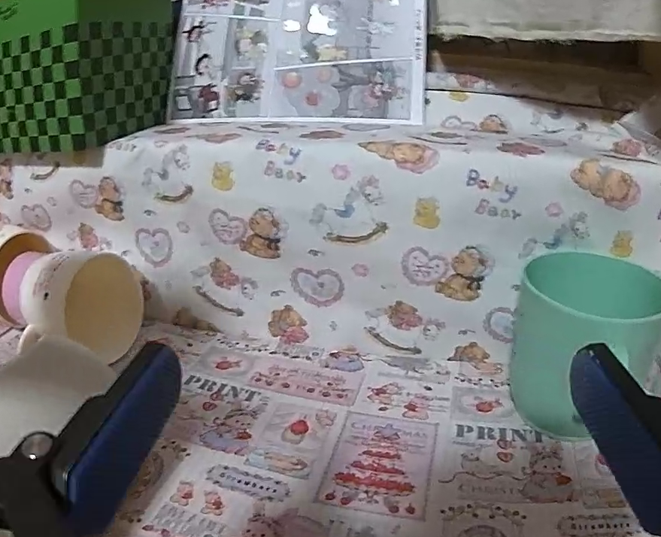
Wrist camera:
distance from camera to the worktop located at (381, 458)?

Maybe 233mm.

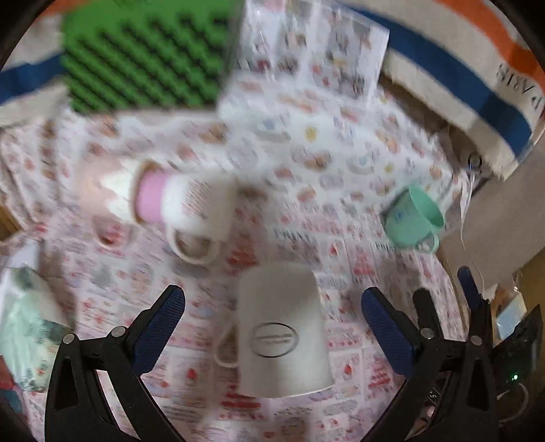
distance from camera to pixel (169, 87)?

Maybe 139mm.

